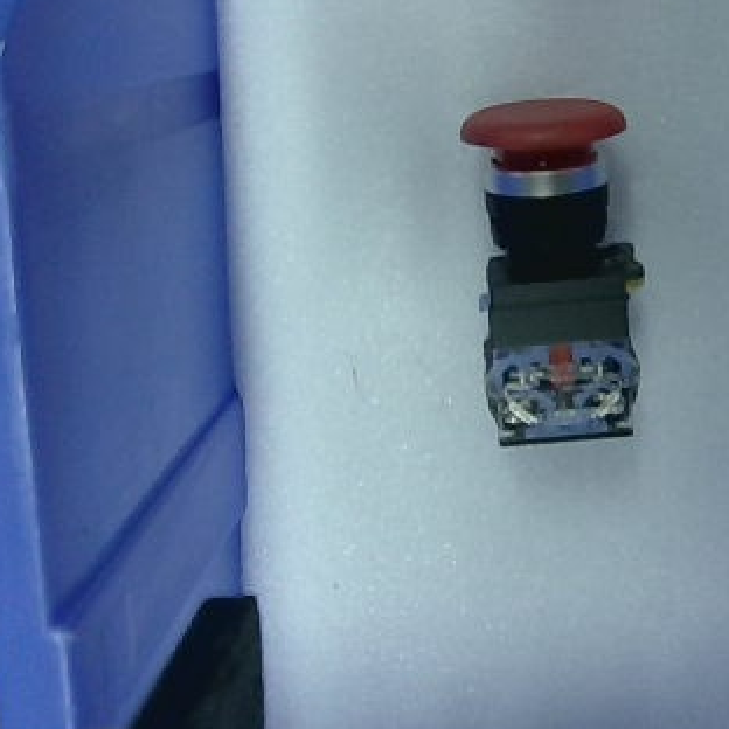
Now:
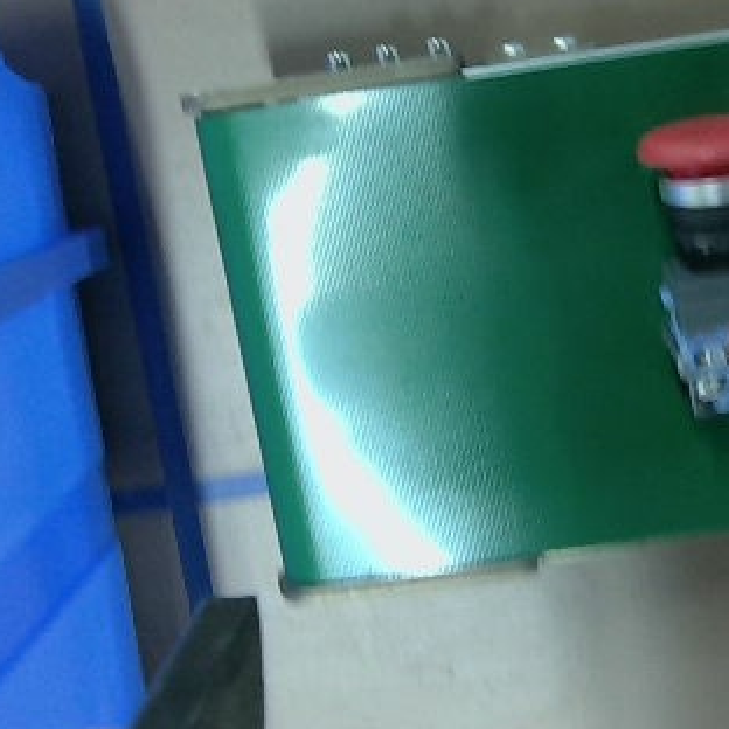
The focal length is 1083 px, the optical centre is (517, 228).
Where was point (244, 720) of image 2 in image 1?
on the gripper
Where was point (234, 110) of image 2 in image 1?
out of view
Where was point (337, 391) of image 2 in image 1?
out of view
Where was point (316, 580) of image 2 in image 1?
out of view
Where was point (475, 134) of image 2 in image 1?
out of view
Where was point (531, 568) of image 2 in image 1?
out of view
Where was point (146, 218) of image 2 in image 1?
out of view
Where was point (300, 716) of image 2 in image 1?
out of view
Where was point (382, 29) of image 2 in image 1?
out of view
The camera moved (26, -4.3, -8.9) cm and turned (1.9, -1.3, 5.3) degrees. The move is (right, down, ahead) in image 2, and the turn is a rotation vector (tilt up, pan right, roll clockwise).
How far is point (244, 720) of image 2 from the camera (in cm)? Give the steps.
In image 1: it moves with the camera, so can't triangulate
Depth ≈ 13.6 cm
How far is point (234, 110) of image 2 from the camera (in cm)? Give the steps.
In image 1: out of view, so can't triangulate
Depth ≈ 30.9 cm
